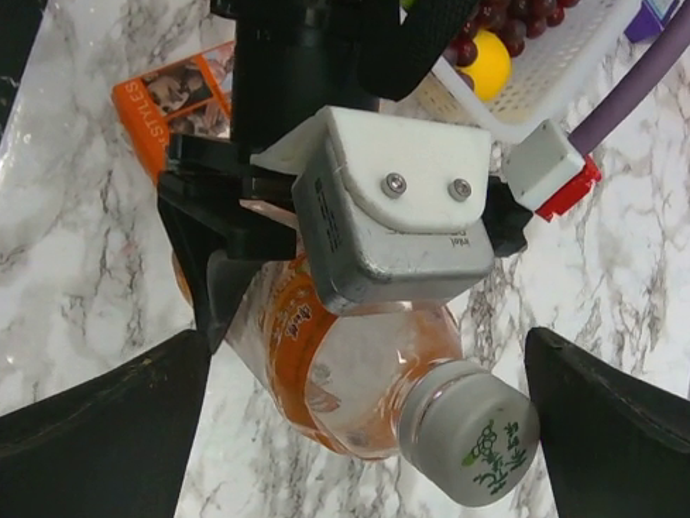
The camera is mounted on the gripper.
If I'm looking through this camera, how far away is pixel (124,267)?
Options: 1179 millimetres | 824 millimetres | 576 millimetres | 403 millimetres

403 millimetres

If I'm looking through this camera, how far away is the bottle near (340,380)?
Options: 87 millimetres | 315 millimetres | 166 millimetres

166 millimetres

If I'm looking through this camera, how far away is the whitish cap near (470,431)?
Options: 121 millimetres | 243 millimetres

121 millimetres

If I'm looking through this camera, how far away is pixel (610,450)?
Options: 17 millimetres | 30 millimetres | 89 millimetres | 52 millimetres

89 millimetres

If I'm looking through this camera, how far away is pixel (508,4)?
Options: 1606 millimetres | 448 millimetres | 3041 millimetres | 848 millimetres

448 millimetres

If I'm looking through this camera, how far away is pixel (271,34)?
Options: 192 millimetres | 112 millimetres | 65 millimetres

192 millimetres

